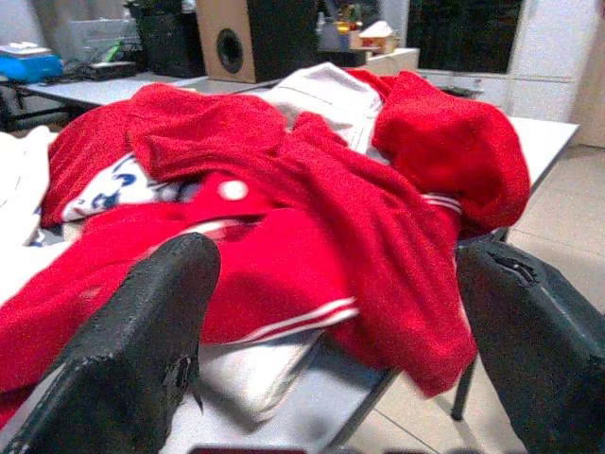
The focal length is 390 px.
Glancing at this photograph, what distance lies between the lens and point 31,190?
1.141 feet

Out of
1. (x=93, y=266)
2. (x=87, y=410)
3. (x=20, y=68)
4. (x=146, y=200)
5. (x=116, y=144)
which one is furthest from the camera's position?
(x=20, y=68)

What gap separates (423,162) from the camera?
0.974 ft

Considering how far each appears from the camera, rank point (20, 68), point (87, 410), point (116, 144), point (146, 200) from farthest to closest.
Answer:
point (20, 68) > point (116, 144) > point (146, 200) > point (87, 410)

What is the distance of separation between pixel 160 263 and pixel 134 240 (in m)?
0.127

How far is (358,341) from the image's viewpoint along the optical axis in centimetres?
18.4

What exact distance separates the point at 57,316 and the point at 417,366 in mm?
157

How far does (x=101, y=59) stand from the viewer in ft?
4.021

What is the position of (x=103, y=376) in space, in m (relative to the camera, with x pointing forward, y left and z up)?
(0.056, 0.029, -0.021)

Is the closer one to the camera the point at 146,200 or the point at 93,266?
the point at 93,266

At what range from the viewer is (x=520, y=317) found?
74 millimetres

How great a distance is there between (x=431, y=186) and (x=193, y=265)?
25.1 cm

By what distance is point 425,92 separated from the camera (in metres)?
0.338

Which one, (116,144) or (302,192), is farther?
(116,144)

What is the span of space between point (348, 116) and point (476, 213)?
164 millimetres

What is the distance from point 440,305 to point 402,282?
0.082ft

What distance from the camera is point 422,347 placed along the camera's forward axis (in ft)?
0.555

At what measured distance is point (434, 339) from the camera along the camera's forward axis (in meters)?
0.178

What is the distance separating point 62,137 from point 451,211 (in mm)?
386

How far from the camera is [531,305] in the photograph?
7.0 cm

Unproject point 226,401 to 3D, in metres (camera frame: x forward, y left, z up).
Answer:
(0.188, 0.038, -0.083)

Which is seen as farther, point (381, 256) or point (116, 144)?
point (116, 144)

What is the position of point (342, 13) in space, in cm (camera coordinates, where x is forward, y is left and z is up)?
(119.6, -12.2, 68.3)
